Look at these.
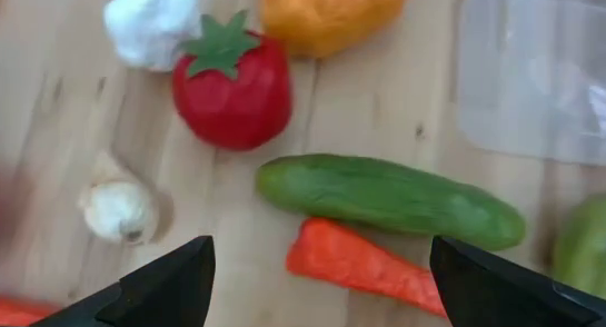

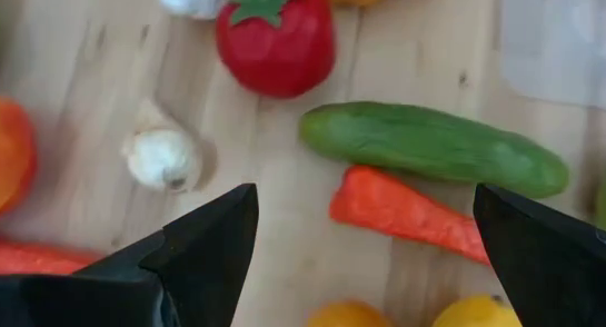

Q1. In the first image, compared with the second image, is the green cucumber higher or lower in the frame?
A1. lower

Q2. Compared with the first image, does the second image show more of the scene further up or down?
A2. down

